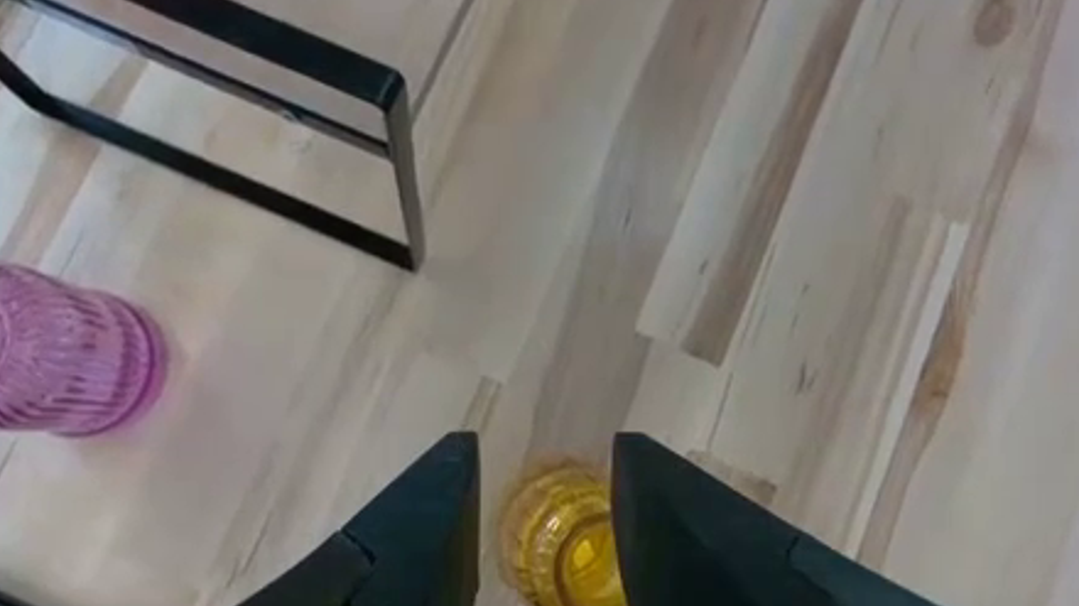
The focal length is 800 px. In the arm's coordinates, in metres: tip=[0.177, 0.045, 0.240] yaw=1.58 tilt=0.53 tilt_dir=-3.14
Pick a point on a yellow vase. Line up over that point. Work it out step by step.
Yellow vase: at (557, 533)
Spot straight below the gripper: (504, 477)
Offset right in the picture ≈ 0.015 m
Offset up in the picture ≈ -0.018 m
Picture right, in the arm's axes = (cos(yaw), sin(yaw)) = (cos(1.58), sin(1.58)) = (-0.009, 1.000)
Picture up, in the arm's axes = (-sin(yaw), cos(yaw)) = (-1.000, -0.009)
Move = offset right * picture right + offset up * picture up = 0.015 * (-0.009, 1.000) + (-0.018) * (-1.000, -0.009) = (0.018, 0.015) m
Target = tip + move = (0.177, 0.045) + (0.018, 0.015) = (0.195, 0.060) m
Distance to move = sqrt(0.018^2 + 0.015^2) = 0.023 m
Lined up before moving (within 0.02 m)? 0.023 >= 0.02, so no
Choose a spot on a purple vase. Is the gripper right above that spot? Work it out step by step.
Purple vase: at (23, 352)
Spot straight below the gripper: (504, 477)
Offset right in the picture ≈ -0.169 m
Offset up in the picture ≈ 0.042 m
Picture right, in the arm's axes = (cos(yaw), sin(yaw)) = (cos(1.58), sin(1.58)) = (-0.009, 1.000)
Picture up, in the arm's axes = (-sin(yaw), cos(yaw)) = (-1.000, -0.009)
Move = offset right * picture right + offset up * picture up = -0.169 * (-0.009, 1.000) + 0.042 * (-1.000, -0.009) = (-0.040, -0.169) m
Target = tip + move = (0.177, 0.045) + (-0.040, -0.169) = (0.137, -0.124) m
Distance to move = sqrt((-0.040)^2 + (-0.169)^2) = 0.174 m
Lined up (within 0.02 m)? 0.174 >= 0.02, so no
